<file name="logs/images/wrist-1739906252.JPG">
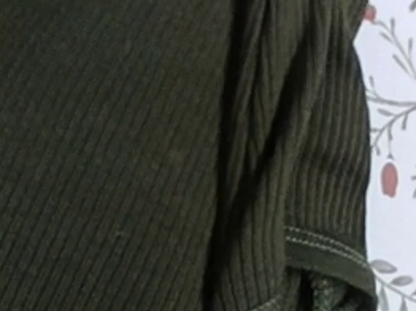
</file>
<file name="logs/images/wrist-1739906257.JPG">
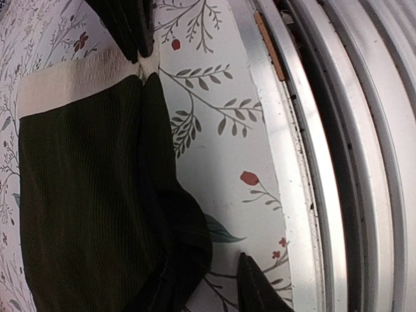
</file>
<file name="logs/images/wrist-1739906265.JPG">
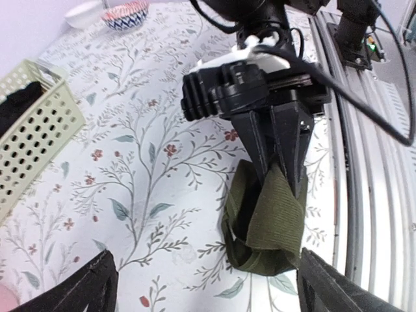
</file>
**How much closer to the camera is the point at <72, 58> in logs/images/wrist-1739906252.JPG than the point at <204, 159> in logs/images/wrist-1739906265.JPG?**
14.3 cm

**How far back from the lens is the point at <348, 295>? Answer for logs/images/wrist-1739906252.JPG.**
around 11.1 cm

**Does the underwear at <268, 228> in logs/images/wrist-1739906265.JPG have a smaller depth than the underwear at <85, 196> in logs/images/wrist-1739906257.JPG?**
no

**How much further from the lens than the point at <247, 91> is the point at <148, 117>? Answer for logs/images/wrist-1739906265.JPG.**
around 18.0 cm

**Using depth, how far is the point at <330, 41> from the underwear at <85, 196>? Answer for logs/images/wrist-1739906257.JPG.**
around 16.3 cm

